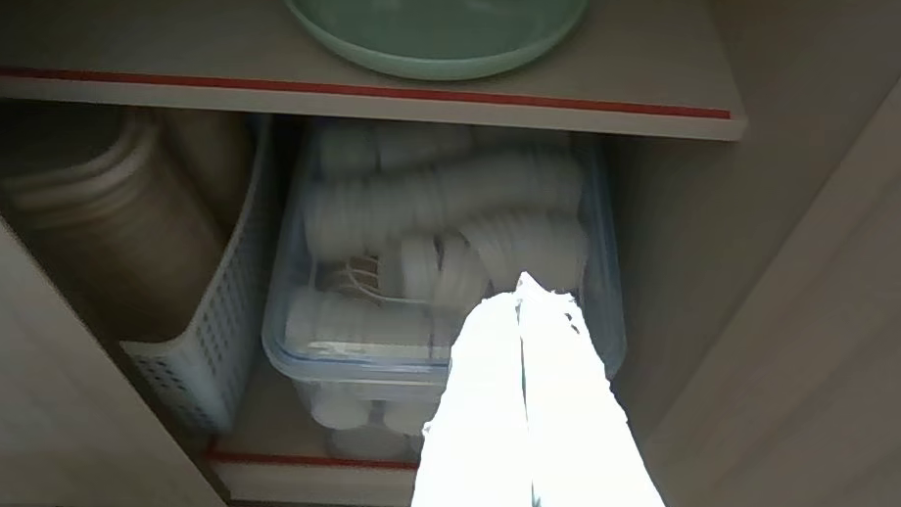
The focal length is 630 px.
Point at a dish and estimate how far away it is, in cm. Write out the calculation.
Pixel: (437, 28)
Edges: (310, 35), (568, 35)
Size in the image = 568 - 310 = 258 px
Real size ~ 15.7 cm
Distance from the camera = focal length * real size / size in the image = 630 * 15.7 / 258 = 38.3 cm
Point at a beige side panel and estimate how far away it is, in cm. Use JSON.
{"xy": [867, 381], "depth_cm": 25.8}
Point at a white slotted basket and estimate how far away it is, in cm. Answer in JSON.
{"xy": [206, 313], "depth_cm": 57.0}
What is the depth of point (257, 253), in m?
0.67
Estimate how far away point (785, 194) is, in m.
0.32
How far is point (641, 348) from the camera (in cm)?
52.8
